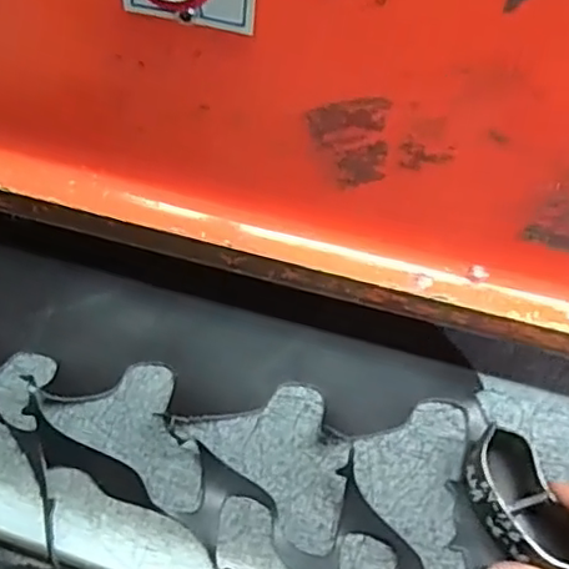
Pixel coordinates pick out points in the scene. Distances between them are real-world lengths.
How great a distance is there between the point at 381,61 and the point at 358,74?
0.041 feet

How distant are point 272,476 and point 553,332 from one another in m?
0.17

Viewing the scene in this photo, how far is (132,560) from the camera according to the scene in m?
0.39

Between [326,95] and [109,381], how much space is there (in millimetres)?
215

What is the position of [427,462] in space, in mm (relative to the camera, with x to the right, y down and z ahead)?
(83, 107, 443)

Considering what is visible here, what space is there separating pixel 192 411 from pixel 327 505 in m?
0.10

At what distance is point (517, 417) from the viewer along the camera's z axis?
46.5cm

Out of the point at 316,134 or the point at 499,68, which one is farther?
the point at 316,134

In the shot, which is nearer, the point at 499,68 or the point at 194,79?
the point at 499,68

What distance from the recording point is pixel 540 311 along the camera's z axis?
1.386ft

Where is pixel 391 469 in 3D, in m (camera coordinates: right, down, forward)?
(0.061, 0.111, 0.437)

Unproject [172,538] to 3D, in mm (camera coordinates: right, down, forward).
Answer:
(-64, 146, 399)

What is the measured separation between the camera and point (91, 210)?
1.411ft

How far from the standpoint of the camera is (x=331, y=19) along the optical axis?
323 mm

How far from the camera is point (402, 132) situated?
36.4 cm

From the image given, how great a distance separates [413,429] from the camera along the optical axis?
453 millimetres

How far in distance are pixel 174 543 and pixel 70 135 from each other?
24.8cm

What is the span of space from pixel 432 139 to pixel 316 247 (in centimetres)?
9.3

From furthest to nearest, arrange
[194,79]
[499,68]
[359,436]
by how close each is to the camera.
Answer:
[359,436], [194,79], [499,68]

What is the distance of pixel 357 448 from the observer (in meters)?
0.44

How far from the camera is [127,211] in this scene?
0.43m

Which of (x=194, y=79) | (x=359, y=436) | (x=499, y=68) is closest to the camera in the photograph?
(x=499, y=68)
